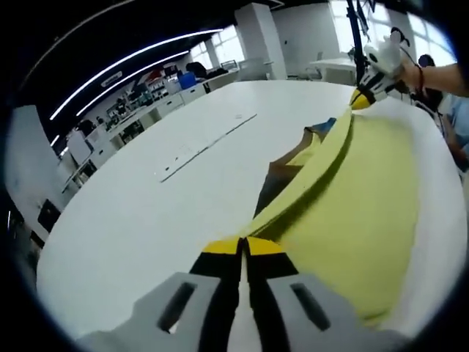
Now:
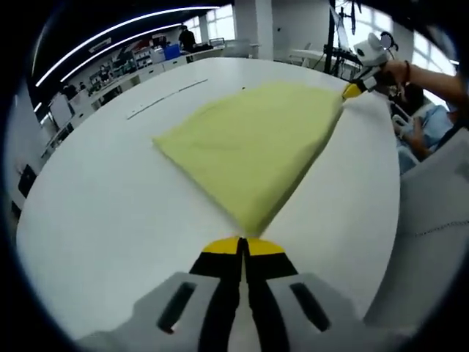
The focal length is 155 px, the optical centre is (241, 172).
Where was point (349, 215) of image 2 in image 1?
out of view
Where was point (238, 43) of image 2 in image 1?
[252, 63]
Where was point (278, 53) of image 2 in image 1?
[289, 67]
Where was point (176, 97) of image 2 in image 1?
[228, 146]
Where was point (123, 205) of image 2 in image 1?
out of view
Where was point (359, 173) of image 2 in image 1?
out of view
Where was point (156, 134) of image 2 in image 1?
[230, 230]
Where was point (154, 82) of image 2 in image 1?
[181, 119]
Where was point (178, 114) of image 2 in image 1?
[250, 184]
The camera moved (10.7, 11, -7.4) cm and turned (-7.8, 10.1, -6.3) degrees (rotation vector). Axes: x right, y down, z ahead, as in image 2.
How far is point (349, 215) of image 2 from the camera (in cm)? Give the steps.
Match in image 1: out of view, so can't triangulate
Depth ~ 13.0 cm
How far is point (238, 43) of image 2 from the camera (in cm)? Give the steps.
Match in image 1: (252, 63)
Lens distortion: too large to triangulate
Depth ~ 212.5 cm
